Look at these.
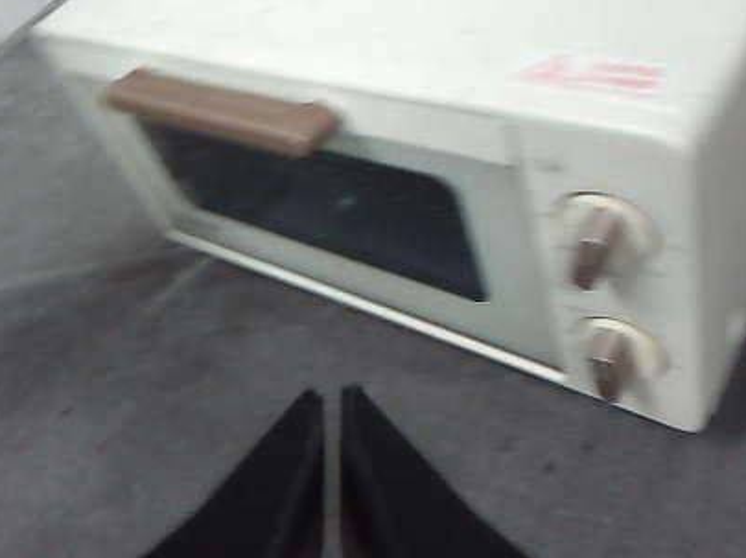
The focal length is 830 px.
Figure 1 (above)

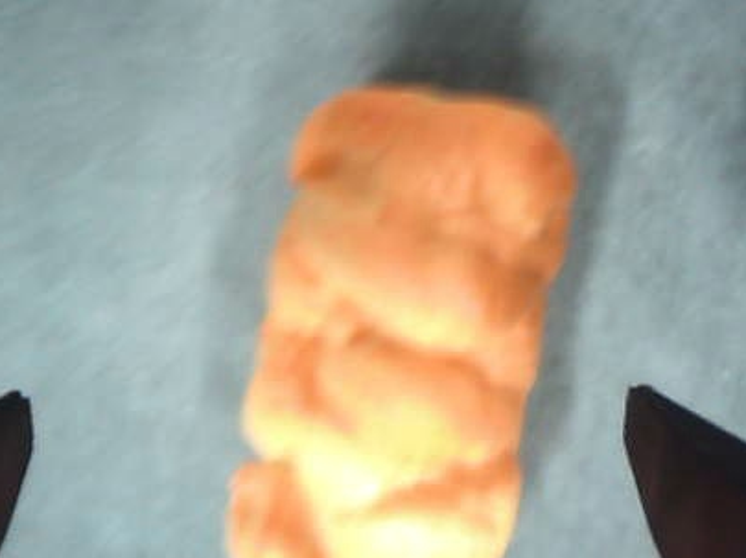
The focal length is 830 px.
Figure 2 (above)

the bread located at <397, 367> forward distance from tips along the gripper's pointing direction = 3.1 centimeters.
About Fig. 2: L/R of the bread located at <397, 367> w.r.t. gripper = Right.
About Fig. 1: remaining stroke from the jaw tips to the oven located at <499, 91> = 19.8 centimeters.
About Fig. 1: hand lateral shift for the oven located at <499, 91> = 6.3 centimeters to the right.
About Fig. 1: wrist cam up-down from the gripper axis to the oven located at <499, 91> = 0.5 centimeters up.
